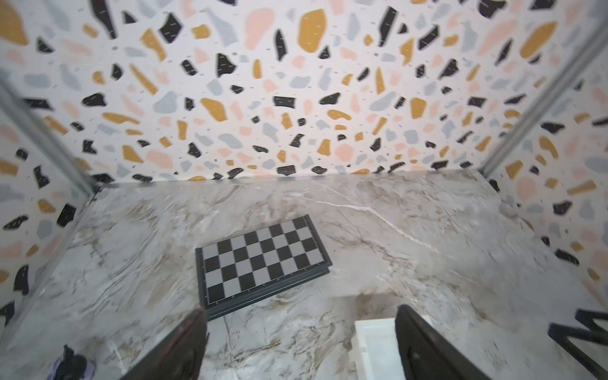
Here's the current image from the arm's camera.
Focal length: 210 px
Only counting the approach direction, the chessboard at (256,264) is forward of the fingertip plane by 0.249 metres.
The off-center distance of the chessboard at (256,264) from the gripper centerline is 0.081 metres left.
